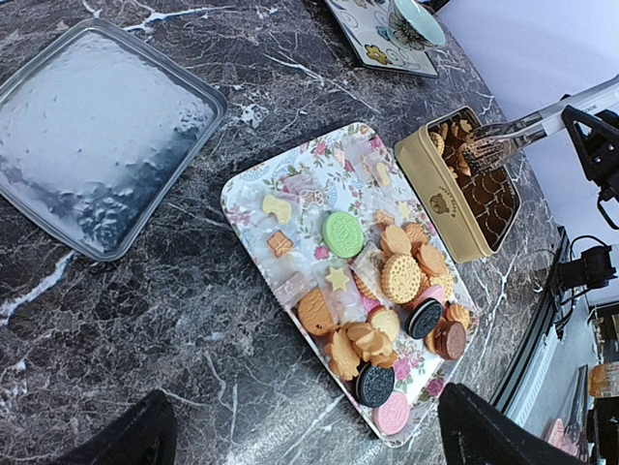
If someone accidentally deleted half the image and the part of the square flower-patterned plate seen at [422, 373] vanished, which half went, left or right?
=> right
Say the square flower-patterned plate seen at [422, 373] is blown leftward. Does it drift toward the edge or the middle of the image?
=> the middle
